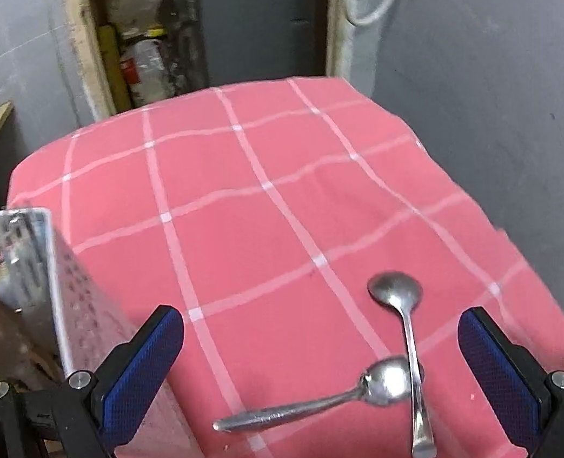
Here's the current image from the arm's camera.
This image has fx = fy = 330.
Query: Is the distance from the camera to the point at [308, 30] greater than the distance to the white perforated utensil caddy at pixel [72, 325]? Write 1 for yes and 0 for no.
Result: 1
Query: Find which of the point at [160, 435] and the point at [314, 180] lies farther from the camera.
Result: The point at [314, 180]
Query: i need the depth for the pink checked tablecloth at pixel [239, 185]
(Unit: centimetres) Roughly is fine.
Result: 32 cm
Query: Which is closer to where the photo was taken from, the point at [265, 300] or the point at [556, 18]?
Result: The point at [265, 300]
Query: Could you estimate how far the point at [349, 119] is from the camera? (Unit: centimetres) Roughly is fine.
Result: 39 cm
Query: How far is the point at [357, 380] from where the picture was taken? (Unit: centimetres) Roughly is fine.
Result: 20 cm
